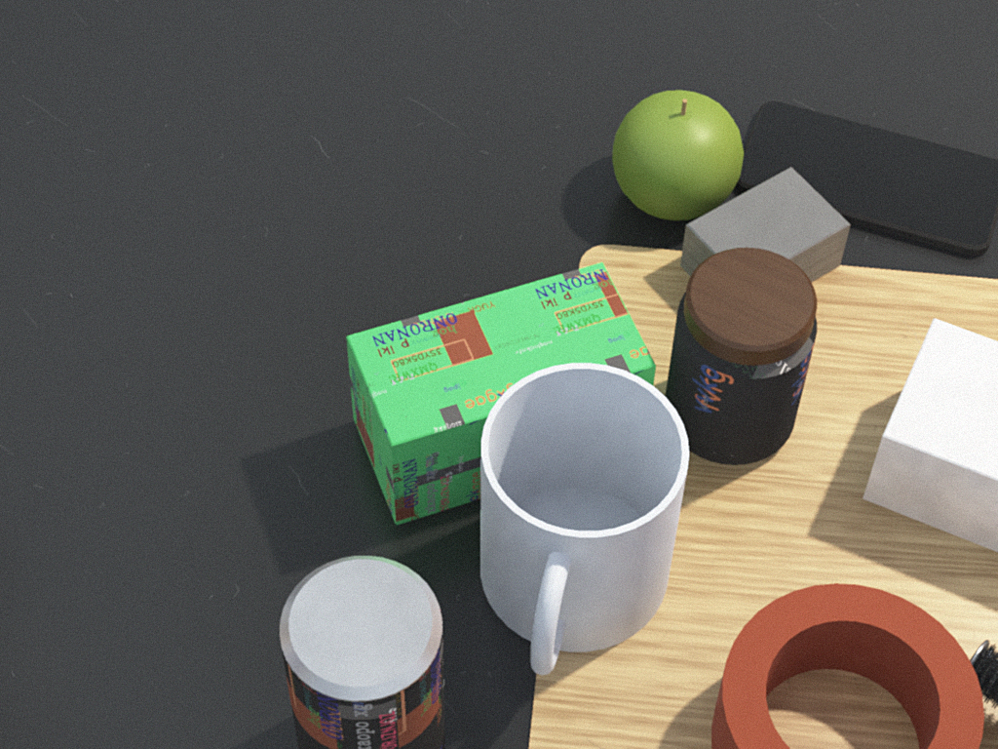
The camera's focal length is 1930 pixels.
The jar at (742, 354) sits 35.1 inches from the camera.
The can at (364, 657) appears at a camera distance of 30.4 inches.
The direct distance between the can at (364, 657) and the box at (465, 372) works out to 7.3 inches.
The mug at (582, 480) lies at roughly 37.4 inches from the camera.
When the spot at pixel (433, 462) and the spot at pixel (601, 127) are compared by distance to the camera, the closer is the spot at pixel (433, 462).
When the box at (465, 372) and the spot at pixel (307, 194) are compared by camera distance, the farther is the spot at pixel (307, 194).
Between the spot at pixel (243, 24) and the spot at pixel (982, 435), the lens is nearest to the spot at pixel (982, 435).
